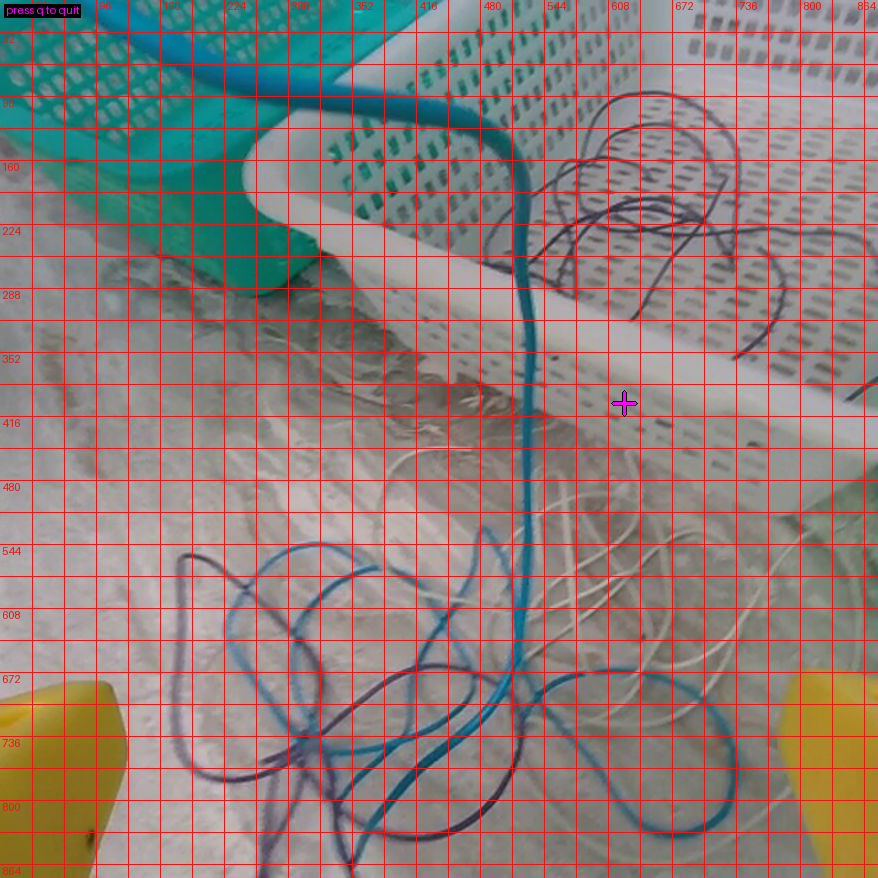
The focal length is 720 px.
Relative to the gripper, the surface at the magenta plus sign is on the right.
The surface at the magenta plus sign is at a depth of 24.1 cm.
